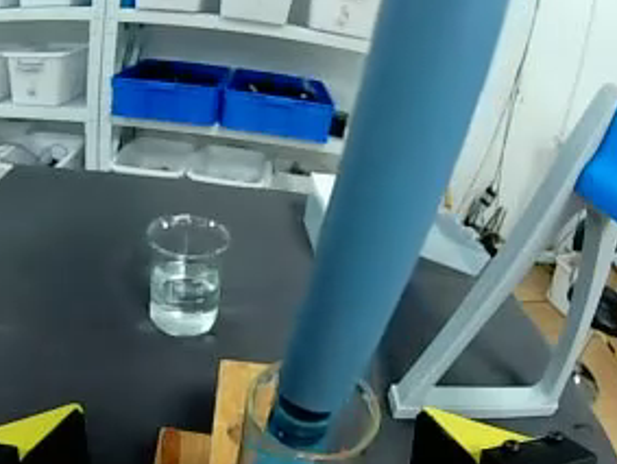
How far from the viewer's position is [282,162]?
2.222 m

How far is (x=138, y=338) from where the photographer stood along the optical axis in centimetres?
34.8

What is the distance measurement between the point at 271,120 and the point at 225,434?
1.553m

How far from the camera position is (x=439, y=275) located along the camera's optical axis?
21.28 inches

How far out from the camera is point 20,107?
157.8 centimetres

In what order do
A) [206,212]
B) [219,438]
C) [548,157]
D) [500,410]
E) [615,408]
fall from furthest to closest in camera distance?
[548,157] → [615,408] → [206,212] → [500,410] → [219,438]

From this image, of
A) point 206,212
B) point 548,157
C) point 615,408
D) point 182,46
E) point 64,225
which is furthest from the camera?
point 548,157

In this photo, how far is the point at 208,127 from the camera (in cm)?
166.9

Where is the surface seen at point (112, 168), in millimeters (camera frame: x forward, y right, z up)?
(1773, -805, 270)

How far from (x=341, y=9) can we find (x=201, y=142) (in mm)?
902

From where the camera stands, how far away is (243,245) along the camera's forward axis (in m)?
0.514

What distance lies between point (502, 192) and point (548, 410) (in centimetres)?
247.3

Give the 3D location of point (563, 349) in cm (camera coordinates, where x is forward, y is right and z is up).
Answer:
(33.0, 21.3, -9.3)

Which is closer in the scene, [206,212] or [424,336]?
[424,336]

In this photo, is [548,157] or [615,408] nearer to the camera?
[615,408]

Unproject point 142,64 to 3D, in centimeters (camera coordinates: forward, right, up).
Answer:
(192.4, -74.3, 78.4)

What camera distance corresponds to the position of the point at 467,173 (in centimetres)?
250.6

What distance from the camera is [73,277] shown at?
1.294 feet

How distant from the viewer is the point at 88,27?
1.904 metres

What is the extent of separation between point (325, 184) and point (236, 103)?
1.165 meters

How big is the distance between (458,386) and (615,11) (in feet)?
9.528

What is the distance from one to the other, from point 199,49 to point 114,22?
0.638 meters

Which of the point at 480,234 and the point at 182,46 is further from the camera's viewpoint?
the point at 480,234
